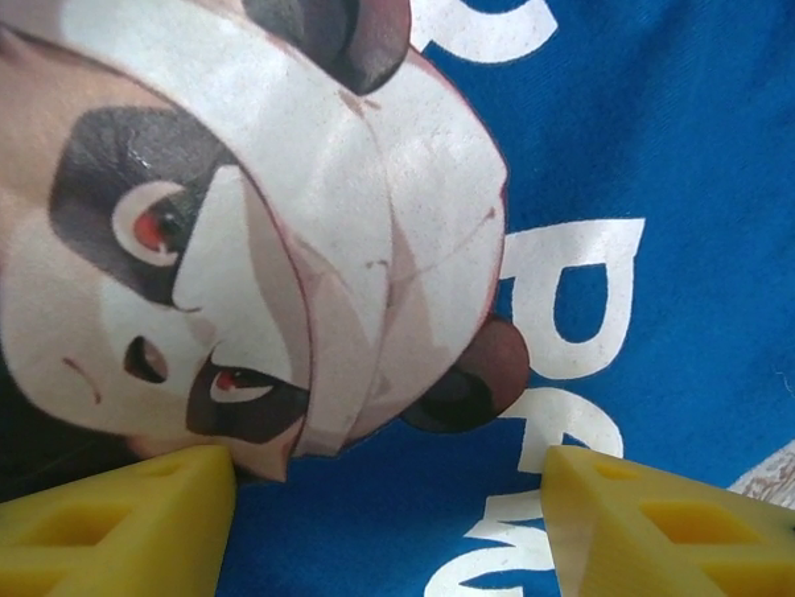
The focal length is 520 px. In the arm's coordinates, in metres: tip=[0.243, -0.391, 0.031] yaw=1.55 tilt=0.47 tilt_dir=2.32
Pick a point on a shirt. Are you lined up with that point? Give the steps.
Shirt: pixel (664, 122)
Going straight down, the gripper lands at: (383, 472)
Offset right in the image ≈ 0.047 m
Offset up in the image ≈ 0.062 m
Image right, in the arm's axes = (cos(yaw), sin(yaw)) = (cos(1.55), sin(1.55)) = (0.021, 1.000)
Image up, in the arm's axes = (-sin(yaw), cos(yaw)) = (-1.000, 0.021)
Move = offset right × image right + offset up × image up = 0.047 × (0.021, 1.000) + 0.062 × (-1.000, 0.021) = (-0.061, 0.048) m
Goal = tip + move = (0.243, -0.391) + (-0.061, 0.048) = (0.182, -0.343) m
Distance to move = √((-0.061)² + 0.048²) = 0.078 m
Lined up (within 0.02 m)? 0.078 ≥ 0.02, so no
